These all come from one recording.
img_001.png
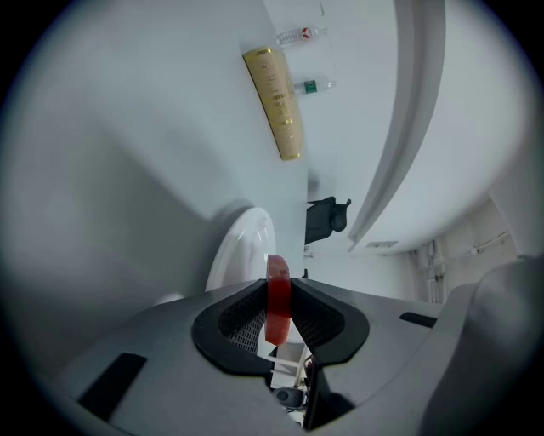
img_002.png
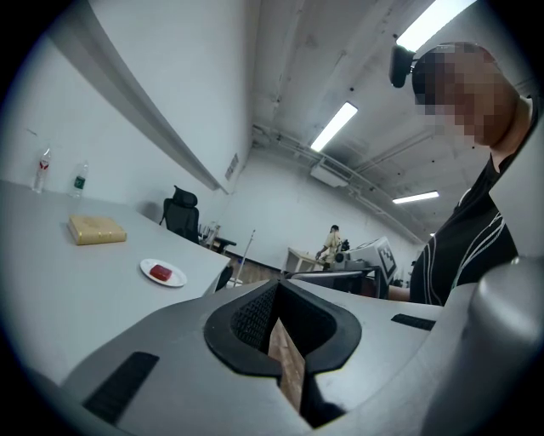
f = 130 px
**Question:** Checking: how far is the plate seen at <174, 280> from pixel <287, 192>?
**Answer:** 3.328 metres

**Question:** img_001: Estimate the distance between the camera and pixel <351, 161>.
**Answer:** 0.856 metres

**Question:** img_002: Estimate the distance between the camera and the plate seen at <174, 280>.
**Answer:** 0.332 metres

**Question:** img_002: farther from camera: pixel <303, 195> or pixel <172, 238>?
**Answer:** pixel <303, 195>

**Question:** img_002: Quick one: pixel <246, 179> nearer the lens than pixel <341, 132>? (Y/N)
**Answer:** N

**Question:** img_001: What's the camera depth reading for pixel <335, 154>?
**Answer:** 0.837 metres

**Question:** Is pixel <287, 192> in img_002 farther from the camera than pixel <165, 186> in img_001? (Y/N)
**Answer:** Y

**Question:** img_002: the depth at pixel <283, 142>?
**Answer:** 2.857 metres

